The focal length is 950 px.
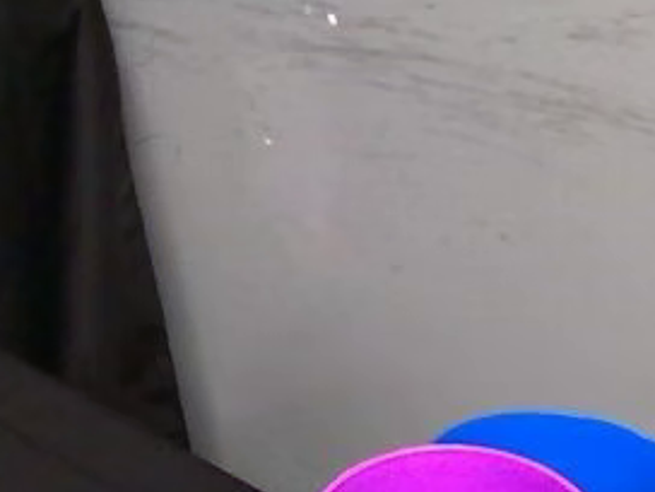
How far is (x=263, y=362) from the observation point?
951 mm

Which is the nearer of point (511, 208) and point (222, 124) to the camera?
point (511, 208)

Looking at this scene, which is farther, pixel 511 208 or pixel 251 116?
pixel 251 116

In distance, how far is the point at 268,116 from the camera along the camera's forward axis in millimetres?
824

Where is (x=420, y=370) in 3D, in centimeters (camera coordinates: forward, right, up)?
(79.1, 7.9, -10.5)

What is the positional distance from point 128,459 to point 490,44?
352 mm

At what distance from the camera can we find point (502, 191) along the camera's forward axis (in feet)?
2.20

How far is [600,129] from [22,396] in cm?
40.2

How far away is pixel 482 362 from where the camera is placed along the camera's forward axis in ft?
2.42

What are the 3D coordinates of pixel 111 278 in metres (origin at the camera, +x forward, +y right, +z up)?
(0.961, -0.214, -0.033)

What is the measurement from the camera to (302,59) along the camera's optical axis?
772 millimetres

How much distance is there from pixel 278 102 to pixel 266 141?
0.142 feet

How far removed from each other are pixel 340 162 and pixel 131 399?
38.9 centimetres

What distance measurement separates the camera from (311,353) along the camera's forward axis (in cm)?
88.9

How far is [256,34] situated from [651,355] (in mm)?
411

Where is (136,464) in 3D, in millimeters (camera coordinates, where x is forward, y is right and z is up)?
(530, -106, -122)

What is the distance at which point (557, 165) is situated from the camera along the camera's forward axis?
629mm

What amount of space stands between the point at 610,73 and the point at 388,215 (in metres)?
0.23

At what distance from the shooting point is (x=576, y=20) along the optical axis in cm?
58.6

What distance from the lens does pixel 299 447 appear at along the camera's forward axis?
0.96 meters
